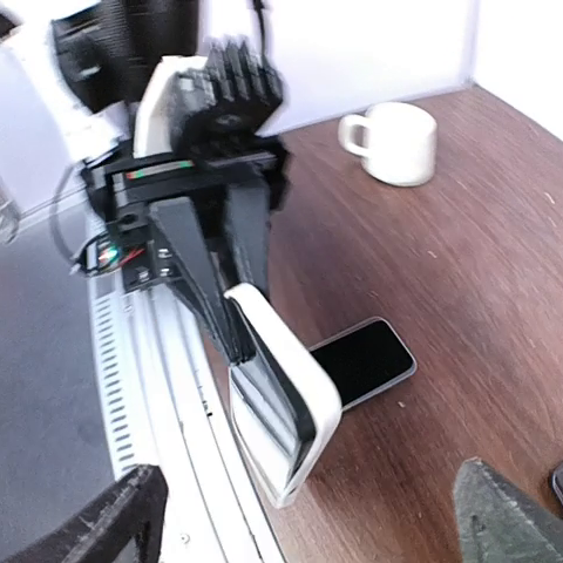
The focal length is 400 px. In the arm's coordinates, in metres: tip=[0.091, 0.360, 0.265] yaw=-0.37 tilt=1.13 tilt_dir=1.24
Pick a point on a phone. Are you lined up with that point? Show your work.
Phone: at (363, 361)
Spot straight below the gripper: (338, 542)
Error right in the image ≈ 0.032 m
Error up in the image ≈ 0.171 m
Image right, in the arm's axes = (cos(yaw), sin(yaw)) = (cos(-0.37), sin(-0.37)) = (0.932, -0.362)
Image up, in the arm's axes = (-sin(yaw), cos(yaw)) = (0.362, 0.932)
Move = error right × image right + error up × image up = 0.032 × (0.932, -0.362) + 0.171 × (0.362, 0.932) = (0.092, 0.148) m
Target = tip + move = (0.091, 0.360) + (0.092, 0.148) = (0.183, 0.508) m
Length of the move = √(0.092² + 0.148²) = 0.174 m
Lined up (within 0.02 m)? 0.174 ≥ 0.02, so no
